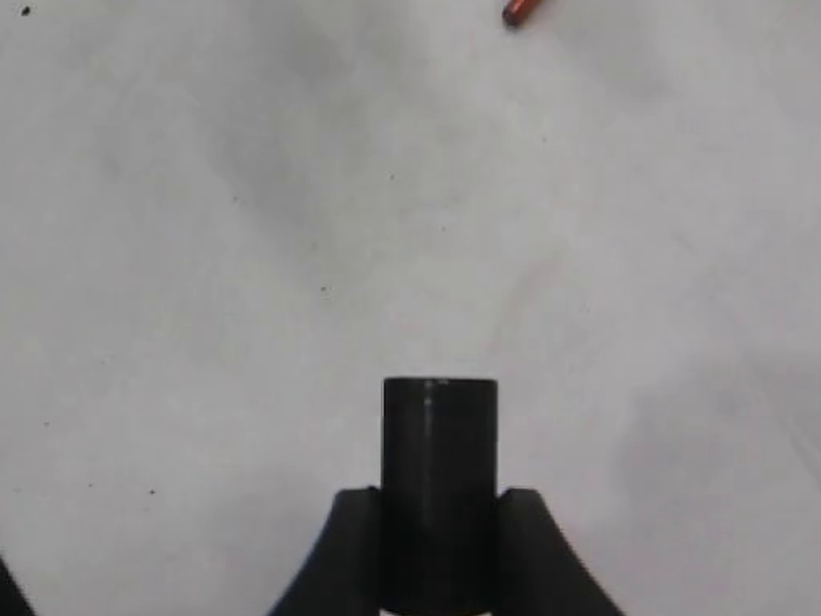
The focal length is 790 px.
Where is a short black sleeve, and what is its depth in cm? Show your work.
Location: (439, 436)
Edges: (381, 499), (495, 499)
Apparent size = 495 - 381 = 114 px
Real size ≈ 1.6 cm
Distance = focal length · real size / apparent size = 790 · 1.6 / 114 = 11.1 cm
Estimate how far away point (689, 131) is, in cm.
34.4
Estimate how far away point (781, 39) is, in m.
0.350
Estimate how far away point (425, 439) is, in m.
0.113
